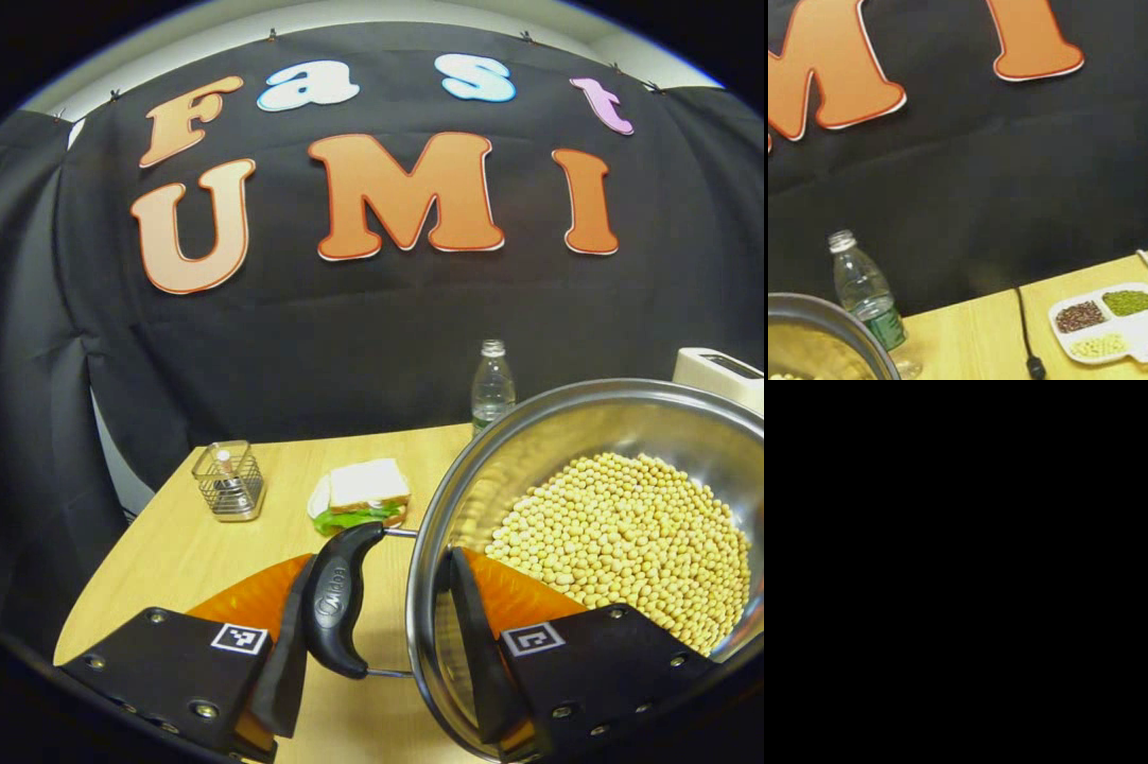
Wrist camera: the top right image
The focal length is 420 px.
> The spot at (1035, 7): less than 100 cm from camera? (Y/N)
Y
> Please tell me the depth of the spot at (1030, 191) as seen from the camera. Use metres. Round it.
About 0.72 m from the camera.
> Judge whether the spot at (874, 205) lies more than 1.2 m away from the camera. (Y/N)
N
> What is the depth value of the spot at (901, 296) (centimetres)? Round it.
77 cm, roughly.
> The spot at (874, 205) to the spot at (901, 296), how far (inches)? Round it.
Estimated: 8 in.
